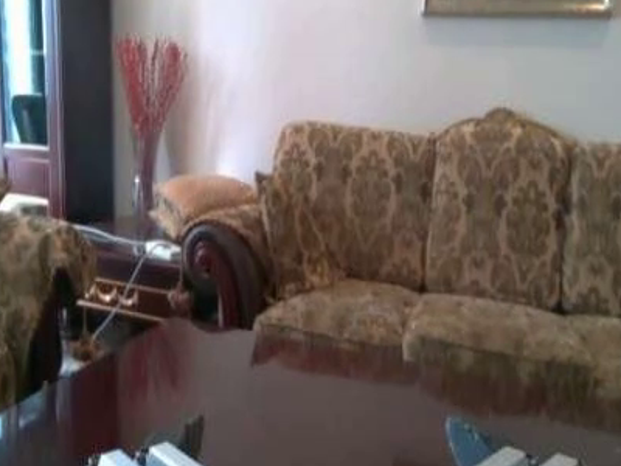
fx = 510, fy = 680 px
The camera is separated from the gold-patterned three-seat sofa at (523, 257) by 2.09 m.
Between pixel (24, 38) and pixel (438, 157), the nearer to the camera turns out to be pixel (438, 157).
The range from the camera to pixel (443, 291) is 2.17 m.
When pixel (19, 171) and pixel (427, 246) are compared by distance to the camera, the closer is pixel (427, 246).
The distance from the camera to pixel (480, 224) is 2.15 m.
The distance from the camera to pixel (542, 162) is 2.11 m.
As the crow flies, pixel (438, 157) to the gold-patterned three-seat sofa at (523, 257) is 0.48 m.
